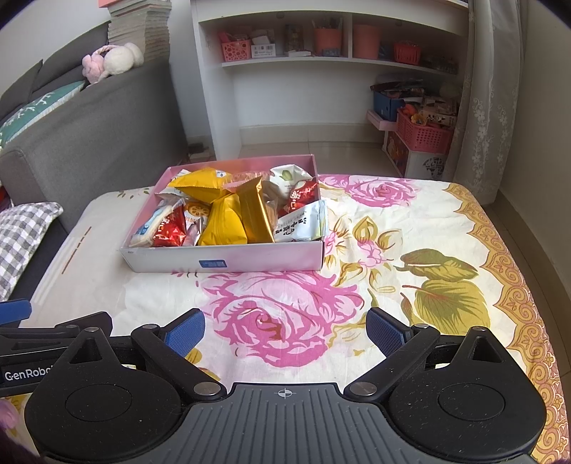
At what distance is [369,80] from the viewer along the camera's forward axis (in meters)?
1.008

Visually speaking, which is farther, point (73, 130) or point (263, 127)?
point (263, 127)

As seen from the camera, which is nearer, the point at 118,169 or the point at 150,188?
the point at 150,188

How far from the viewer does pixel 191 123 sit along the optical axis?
1.116 m

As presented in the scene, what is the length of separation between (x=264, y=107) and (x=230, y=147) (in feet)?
0.971

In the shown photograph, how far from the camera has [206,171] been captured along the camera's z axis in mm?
353

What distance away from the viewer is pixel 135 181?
76.0 cm

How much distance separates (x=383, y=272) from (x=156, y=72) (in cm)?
104.3

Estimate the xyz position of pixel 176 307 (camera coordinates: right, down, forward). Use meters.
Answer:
(-0.127, 0.070, 0.285)

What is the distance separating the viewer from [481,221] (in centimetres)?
35.4

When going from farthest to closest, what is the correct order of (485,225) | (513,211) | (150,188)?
(513,211) > (150,188) > (485,225)

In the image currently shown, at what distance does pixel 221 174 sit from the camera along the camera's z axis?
1.220 ft

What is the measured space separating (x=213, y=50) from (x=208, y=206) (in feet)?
2.294

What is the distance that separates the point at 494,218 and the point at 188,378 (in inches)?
43.90

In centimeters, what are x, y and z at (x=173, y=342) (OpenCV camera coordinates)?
(-4.5, 3.8, 9.4)

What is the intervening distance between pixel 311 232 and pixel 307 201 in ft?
0.206

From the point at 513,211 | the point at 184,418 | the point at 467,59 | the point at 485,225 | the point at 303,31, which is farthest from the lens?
the point at 303,31

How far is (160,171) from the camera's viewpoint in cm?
91.9

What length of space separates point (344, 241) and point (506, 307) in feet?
0.798

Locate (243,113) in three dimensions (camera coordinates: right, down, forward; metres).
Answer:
(-0.202, -0.634, 1.145)

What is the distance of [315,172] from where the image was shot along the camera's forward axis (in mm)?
368

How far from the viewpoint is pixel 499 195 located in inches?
30.92

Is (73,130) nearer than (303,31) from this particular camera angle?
Yes
